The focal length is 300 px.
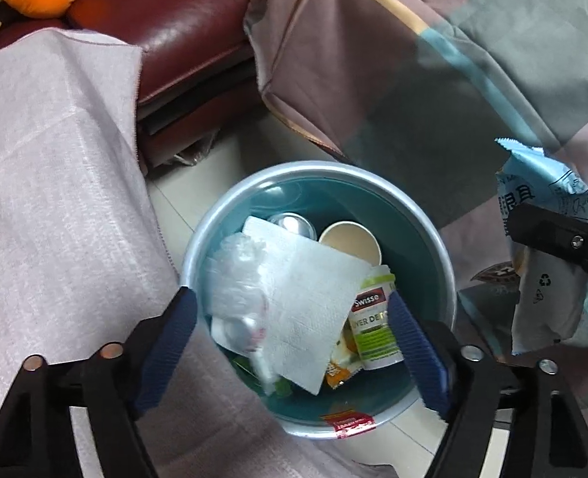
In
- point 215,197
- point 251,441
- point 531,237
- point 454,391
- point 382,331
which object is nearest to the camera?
point 454,391

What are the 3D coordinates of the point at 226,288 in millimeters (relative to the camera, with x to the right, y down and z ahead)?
(-55, 41, 238)

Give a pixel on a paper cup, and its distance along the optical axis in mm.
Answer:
(349,239), 314 mm

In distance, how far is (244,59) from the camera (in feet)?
1.560

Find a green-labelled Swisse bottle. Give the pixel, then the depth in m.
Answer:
(373,318), 0.238 m

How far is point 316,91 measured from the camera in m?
0.318

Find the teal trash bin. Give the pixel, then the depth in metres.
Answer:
(425, 235), 0.256 metres

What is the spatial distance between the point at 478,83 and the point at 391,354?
0.771ft

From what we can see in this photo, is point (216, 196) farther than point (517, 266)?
Yes

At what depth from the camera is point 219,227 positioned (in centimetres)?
23.7

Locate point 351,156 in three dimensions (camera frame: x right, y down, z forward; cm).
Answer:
(7.2, -10.1, 35.7)

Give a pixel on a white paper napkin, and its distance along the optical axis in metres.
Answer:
(303, 313), 0.250 metres

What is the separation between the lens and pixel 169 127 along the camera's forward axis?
50.6 centimetres

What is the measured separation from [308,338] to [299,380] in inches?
1.56

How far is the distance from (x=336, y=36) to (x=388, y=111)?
9.9 centimetres

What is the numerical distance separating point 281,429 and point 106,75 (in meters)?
0.433

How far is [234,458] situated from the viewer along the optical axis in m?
0.121

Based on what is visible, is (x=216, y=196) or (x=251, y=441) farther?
(x=216, y=196)

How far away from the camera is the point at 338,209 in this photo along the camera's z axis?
1.016 ft

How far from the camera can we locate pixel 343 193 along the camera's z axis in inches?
11.25

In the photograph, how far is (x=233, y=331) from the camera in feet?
0.744
